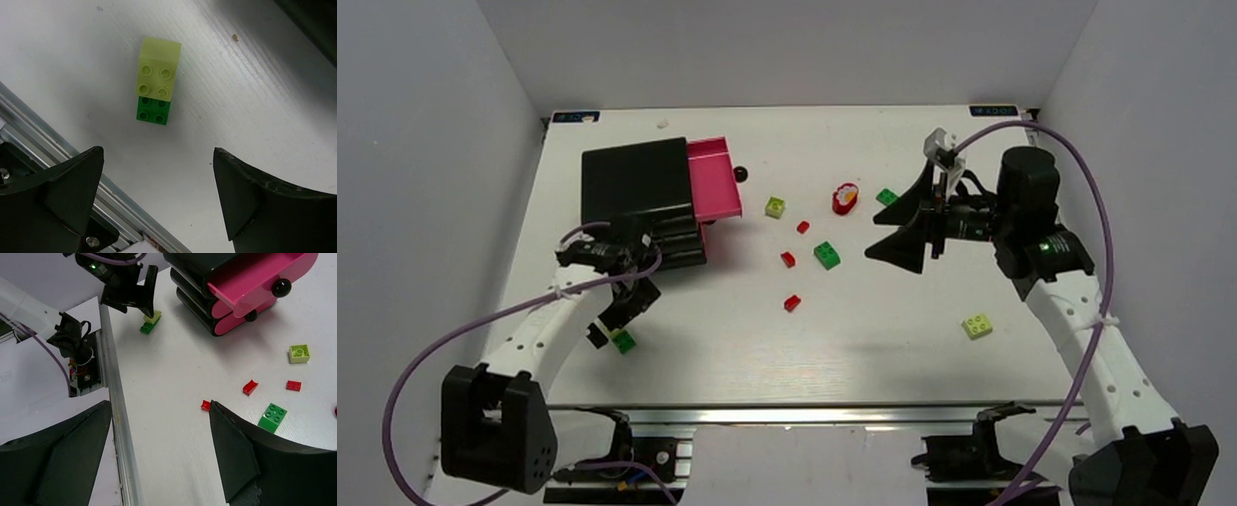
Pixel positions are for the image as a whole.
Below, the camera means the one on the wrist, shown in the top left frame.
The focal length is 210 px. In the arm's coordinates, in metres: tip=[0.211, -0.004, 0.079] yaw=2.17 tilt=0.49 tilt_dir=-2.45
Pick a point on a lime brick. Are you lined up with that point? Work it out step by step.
Lime brick: at (158, 68)
Spot straight below the gripper: (162, 121)
Error right in the image ≈ -0.003 m
Error up in the image ≈ 0.053 m
Image right, in the arm's axes = (cos(yaw), sin(yaw)) = (cos(2.17), sin(2.17)) = (-0.564, 0.826)
Image up, in the arm's axes = (-sin(yaw), cos(yaw)) = (-0.826, -0.564)
Move = error right * image right + error up * image up = -0.003 * (-0.564, 0.826) + 0.053 * (-0.826, -0.564) = (-0.042, -0.032) m
Target = tip + move = (0.211, -0.004) + (-0.042, -0.032) = (0.169, -0.036) m
Distance to move = sqrt((-0.042)^2 + (-0.032)^2) = 0.053 m
Lined up (within 0.02 m)? 0.053 >= 0.02, so no
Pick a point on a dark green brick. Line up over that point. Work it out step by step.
Dark green brick: at (153, 109)
Spot straight below the gripper: (162, 121)
Error right in the image ≈ -0.009 m
Error up in the image ≈ 0.011 m
Image right, in the arm's axes = (cos(yaw), sin(yaw)) = (cos(2.17), sin(2.17)) = (-0.564, 0.826)
Image up, in the arm's axes = (-sin(yaw), cos(yaw)) = (-0.826, -0.564)
Move = error right * image right + error up * image up = -0.009 * (-0.564, 0.826) + 0.011 * (-0.826, -0.564) = (-0.004, -0.014) m
Target = tip + move = (0.211, -0.004) + (-0.004, -0.014) = (0.207, -0.018) m
Distance to move = sqrt((-0.004)^2 + (-0.014)^2) = 0.015 m
Lined up before the move (within 0.02 m)? 0.015 < 0.02, so yes
